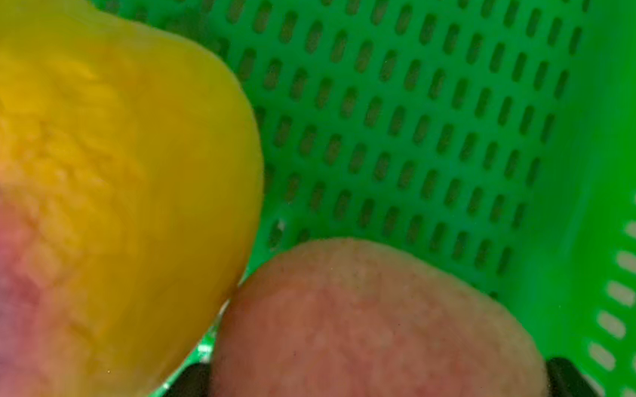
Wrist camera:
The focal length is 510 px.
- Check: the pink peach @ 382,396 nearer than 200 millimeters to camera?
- Yes.
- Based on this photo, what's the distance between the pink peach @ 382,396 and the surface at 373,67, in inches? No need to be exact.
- 3 inches.
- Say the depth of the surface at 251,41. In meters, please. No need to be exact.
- 0.12 meters.
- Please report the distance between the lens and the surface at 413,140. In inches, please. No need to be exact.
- 5 inches.
